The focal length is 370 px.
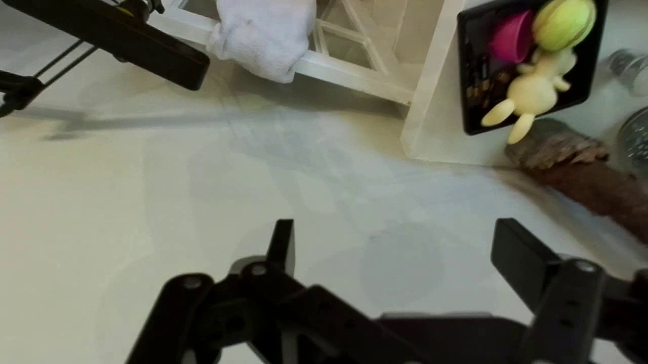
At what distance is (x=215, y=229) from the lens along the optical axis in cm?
44.2

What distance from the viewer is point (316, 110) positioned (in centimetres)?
69.4

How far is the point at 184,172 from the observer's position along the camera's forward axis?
51.2 cm

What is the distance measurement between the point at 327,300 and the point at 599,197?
0.528 metres

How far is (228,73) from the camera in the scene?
74.6 centimetres

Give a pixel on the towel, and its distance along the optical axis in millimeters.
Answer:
(271,38), 577 millimeters

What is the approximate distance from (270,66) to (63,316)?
429mm

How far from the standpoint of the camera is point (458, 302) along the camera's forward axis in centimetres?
40.7

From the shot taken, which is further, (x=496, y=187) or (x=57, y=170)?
(x=496, y=187)

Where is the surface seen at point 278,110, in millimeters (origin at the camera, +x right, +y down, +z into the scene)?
(-87, -134, 673)

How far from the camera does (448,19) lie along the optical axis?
0.493 metres

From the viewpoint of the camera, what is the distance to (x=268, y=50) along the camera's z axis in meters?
0.581

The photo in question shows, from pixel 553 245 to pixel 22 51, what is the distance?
0.892 m

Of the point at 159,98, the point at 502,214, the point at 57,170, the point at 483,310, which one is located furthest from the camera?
the point at 159,98

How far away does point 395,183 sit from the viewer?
22.09 inches

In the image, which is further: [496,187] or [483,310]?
[496,187]

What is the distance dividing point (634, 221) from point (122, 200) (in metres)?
0.625

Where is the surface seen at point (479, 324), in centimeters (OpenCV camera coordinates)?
(3.9, 3.6, 9.4)
